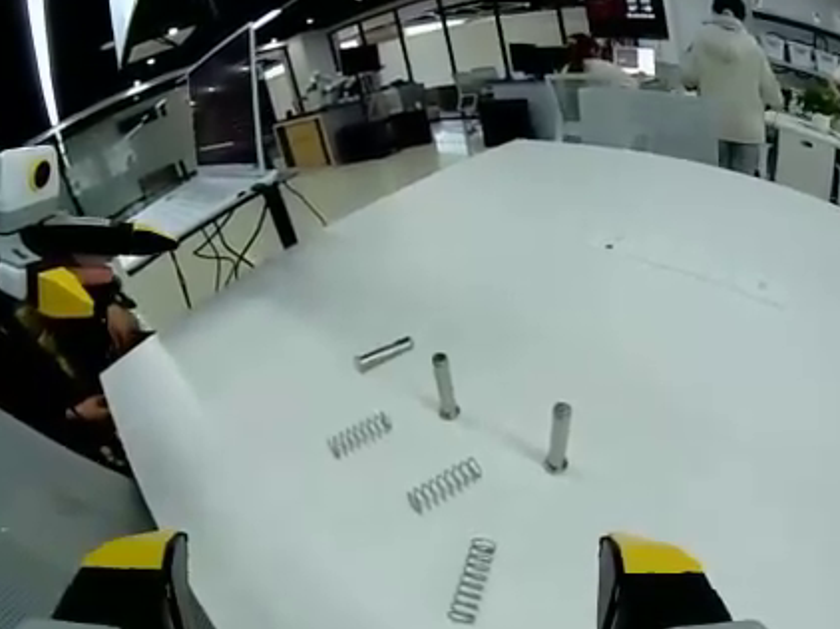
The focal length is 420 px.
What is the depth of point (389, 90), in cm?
471.4
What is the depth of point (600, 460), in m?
0.26
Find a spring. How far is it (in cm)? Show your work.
Pixel: (371, 428)
Edge pixels: (332, 449), (390, 420)
Apparent size = √((390 - 332)² + (449 - 420)²) = 65 px
Real size ≈ 5.4 cm
Distance from the camera = focal length × real size / apparent size = 420 × 5.4 / 65 = 34.9 cm
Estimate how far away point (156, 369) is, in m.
0.51
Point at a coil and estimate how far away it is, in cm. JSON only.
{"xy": [476, 570], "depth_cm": 22.8}
